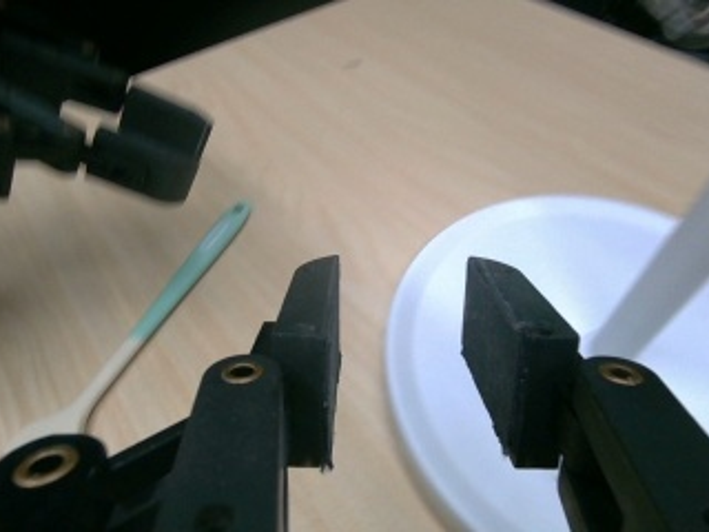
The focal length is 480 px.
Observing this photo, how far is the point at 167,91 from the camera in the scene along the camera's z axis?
397mm

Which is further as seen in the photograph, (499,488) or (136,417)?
(136,417)

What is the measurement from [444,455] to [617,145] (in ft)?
0.844

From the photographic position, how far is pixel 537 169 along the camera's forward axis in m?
0.319

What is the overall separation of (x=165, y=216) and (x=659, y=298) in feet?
0.886

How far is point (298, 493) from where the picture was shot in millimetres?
200

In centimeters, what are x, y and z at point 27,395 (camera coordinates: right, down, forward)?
(-15.7, 6.2, 23.3)

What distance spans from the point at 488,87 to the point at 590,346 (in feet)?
0.792

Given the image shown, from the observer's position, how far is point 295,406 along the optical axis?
0.246ft

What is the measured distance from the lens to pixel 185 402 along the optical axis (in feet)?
0.745

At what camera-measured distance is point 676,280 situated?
0.546 ft

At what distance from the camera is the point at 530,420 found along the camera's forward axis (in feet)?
0.247

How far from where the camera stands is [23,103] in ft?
0.574

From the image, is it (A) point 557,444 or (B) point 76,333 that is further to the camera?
(B) point 76,333

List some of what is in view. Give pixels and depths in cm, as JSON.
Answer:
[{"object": "brush", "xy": [176, 289], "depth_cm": 26.1}]

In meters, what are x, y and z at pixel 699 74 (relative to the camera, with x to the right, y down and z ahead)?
(0.281, -0.156, 0.384)

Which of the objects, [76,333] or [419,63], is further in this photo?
[419,63]

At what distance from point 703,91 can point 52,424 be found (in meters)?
0.481
